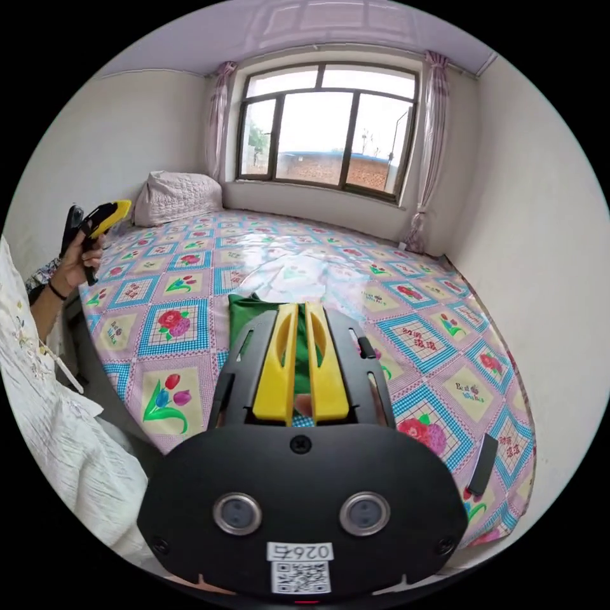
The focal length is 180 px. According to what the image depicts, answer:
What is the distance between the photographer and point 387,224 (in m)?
1.863

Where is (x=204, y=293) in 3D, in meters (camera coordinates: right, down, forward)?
(-0.469, -0.073, 0.741)

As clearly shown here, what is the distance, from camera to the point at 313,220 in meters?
2.221

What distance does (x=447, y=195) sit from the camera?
4.316 ft

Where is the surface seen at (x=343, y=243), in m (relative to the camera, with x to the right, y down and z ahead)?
(0.345, -0.618, 1.586)

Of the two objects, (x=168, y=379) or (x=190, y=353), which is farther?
(x=190, y=353)

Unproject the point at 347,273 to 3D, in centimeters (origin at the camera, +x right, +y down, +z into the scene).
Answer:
(24.9, -21.9, 106.5)

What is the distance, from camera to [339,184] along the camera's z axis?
6.501 feet

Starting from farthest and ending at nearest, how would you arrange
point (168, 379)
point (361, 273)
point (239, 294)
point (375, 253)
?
point (375, 253) → point (361, 273) → point (239, 294) → point (168, 379)

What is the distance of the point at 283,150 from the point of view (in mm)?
1954

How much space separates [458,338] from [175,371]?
116.7cm

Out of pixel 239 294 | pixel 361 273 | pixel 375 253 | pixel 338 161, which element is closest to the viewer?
pixel 239 294

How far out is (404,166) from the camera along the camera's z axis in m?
1.523

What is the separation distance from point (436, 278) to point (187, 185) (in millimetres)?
3100

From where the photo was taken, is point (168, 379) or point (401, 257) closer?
point (168, 379)

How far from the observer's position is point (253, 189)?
7.098 feet

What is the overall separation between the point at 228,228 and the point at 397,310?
167.1cm

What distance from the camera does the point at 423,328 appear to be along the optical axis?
714 mm

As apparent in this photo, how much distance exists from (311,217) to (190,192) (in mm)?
1731

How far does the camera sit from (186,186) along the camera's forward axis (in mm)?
1749

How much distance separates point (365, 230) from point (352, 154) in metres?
1.038

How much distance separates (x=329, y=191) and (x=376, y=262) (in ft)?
4.087

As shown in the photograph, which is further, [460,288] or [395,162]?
[395,162]
